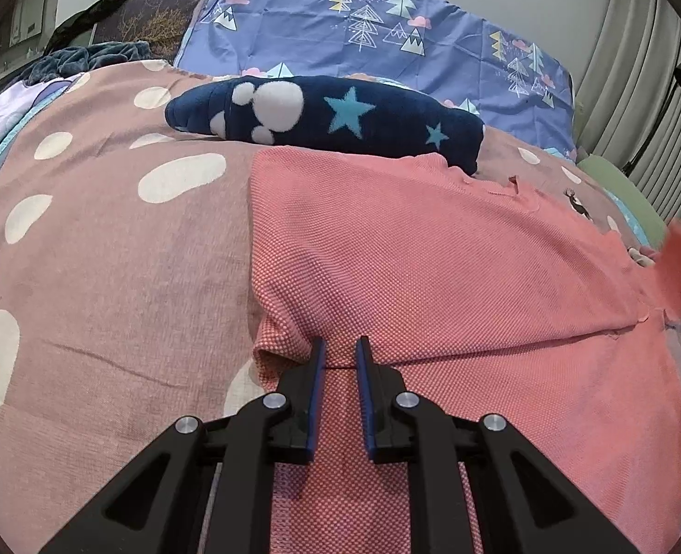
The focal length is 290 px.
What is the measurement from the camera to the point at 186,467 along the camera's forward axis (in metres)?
0.050

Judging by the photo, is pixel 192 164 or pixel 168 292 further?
pixel 192 164

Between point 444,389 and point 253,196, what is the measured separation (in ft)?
0.455

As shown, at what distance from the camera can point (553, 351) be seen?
141 millimetres

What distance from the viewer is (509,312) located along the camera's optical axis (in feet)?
0.469

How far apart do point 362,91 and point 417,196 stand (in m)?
0.157

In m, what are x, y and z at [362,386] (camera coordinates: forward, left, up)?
(0.092, -0.008, -0.037)

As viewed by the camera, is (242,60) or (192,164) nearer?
(192,164)

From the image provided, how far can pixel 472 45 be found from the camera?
2.166 ft

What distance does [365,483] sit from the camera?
8.4cm

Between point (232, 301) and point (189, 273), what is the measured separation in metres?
0.028

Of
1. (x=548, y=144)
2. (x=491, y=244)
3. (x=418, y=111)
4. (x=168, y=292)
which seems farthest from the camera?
(x=548, y=144)

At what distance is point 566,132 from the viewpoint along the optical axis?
0.767m

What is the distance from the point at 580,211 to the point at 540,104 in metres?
0.638

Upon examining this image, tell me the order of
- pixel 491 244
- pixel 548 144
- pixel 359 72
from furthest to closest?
1. pixel 548 144
2. pixel 359 72
3. pixel 491 244

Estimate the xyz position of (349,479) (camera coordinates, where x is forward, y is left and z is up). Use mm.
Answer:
(85, -3, -73)

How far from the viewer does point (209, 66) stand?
0.546 meters

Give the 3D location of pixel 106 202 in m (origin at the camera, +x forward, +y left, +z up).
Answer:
(0.148, 0.167, 0.052)

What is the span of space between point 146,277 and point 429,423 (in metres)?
0.134

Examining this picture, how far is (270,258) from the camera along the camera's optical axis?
120 millimetres

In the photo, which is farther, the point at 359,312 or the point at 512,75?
the point at 512,75

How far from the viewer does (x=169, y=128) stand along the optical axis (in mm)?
291

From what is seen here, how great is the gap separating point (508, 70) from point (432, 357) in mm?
1128
